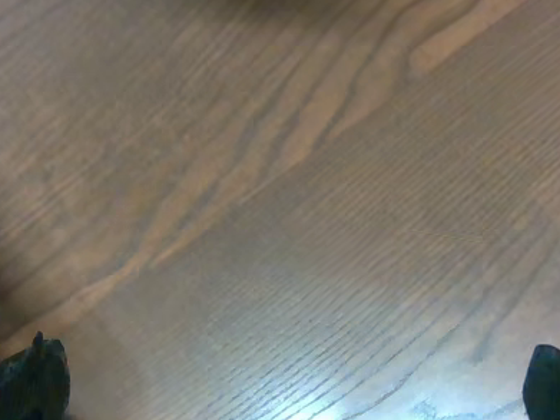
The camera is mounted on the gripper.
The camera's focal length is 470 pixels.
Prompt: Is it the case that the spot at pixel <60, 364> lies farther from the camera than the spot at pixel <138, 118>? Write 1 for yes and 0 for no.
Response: 0

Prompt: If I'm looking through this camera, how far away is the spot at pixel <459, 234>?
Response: 30.6 centimetres

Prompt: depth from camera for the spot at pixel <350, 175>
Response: 31.5 centimetres

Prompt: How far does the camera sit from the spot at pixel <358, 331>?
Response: 31.5 centimetres

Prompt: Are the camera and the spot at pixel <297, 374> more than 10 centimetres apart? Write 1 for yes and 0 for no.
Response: 1

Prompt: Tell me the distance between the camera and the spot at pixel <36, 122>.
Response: 34.3 centimetres

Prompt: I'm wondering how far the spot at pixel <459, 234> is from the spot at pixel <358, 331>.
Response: 9.4 centimetres

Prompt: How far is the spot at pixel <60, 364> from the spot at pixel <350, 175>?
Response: 24.3 centimetres

